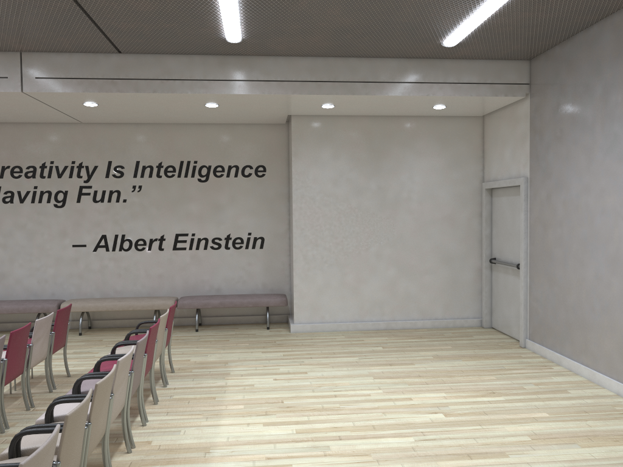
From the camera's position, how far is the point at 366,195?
347 inches

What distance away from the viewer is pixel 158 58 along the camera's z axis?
6.93m

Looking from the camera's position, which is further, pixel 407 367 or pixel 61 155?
pixel 61 155

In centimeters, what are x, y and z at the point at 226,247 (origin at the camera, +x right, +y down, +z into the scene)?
(-149, 24, 947)

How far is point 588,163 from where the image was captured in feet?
20.2

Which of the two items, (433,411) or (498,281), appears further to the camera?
(498,281)

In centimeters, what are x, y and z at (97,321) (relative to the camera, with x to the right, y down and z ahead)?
(-367, 150, 925)

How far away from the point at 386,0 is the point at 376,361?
14.1 feet

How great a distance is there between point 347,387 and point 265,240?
406 centimetres

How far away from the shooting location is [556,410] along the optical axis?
524 cm

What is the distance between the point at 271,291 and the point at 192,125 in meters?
3.21

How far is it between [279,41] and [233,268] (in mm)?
4314

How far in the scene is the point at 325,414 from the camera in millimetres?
5195

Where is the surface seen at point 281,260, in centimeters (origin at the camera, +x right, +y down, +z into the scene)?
(-52, 47, 958)

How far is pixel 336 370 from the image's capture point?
6624mm

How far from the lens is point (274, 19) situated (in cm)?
573

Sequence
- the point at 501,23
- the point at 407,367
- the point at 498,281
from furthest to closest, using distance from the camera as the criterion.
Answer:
the point at 498,281, the point at 407,367, the point at 501,23

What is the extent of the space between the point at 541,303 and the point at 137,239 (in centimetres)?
649

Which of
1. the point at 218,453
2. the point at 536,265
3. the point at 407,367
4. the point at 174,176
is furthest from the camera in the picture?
the point at 174,176

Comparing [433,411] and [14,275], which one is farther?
[14,275]

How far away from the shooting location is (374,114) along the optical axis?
864 cm

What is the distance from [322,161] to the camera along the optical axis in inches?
343

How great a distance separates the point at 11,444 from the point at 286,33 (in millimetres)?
4861
